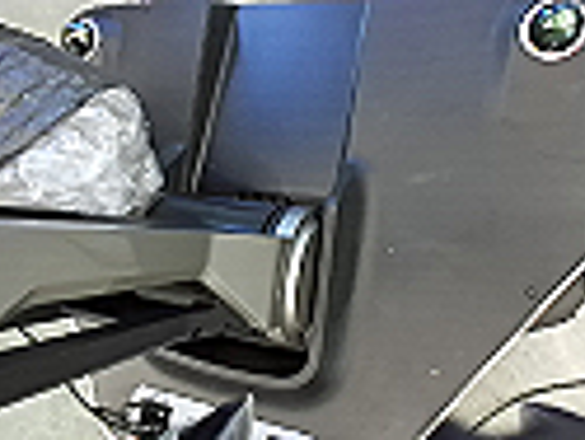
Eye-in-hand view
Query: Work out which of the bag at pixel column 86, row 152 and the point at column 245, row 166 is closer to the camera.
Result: bag at pixel column 86, row 152
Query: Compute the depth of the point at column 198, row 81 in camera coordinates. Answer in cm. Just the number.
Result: 50.2
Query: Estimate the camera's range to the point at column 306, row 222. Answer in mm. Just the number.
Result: 353
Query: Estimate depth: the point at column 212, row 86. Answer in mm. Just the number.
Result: 521
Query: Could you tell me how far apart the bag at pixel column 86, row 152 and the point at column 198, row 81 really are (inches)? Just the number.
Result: 8.2
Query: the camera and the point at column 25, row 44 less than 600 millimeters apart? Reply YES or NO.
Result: YES
